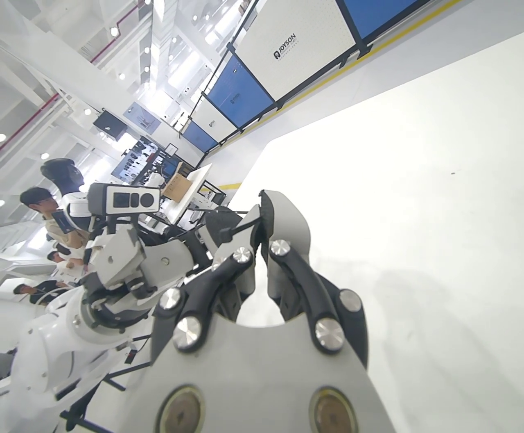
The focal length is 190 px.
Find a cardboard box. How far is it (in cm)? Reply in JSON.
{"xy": [177, 187], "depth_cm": 162.3}
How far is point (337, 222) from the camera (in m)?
0.29
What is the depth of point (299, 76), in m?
2.40
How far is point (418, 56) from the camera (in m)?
1.33
